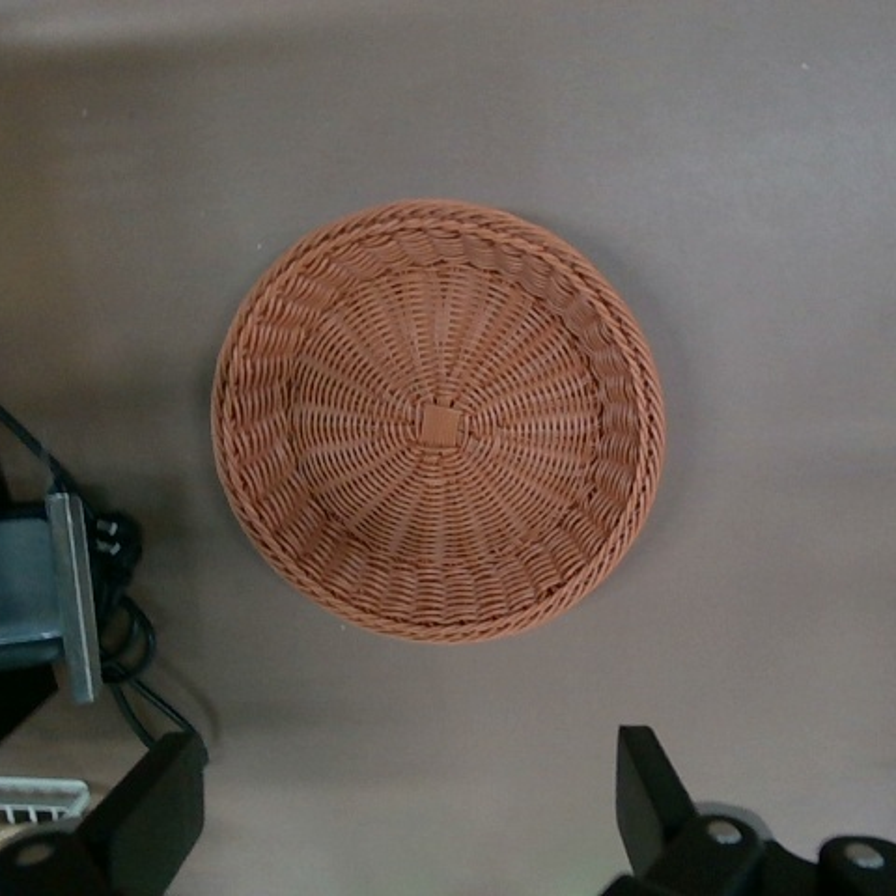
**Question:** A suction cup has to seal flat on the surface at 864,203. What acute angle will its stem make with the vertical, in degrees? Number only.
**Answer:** 0

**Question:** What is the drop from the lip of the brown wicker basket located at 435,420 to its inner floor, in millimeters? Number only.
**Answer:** 47

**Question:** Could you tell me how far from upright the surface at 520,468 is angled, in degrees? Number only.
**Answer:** 88

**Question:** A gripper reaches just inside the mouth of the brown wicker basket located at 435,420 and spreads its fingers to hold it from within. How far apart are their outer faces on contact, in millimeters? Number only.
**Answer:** 277

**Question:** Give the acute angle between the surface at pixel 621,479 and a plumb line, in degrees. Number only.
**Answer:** 33

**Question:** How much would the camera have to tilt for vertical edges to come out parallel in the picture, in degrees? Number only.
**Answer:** 74

